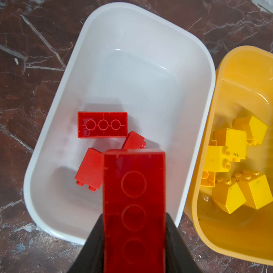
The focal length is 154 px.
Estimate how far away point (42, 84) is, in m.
0.21
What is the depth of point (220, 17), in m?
0.28
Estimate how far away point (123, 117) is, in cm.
20.2
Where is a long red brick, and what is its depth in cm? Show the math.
Location: (133, 189)
Edge pixels: (103, 211), (165, 210)
Apparent size = sqrt((165 - 103)**2 + (211 - 210)**2) = 62 px
Real size ~ 3.0 cm
Depth = focal length * real size / apparent size = 154 * 3.0 / 62 = 7.5 cm
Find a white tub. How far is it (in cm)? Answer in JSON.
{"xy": [142, 70], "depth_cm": 23.7}
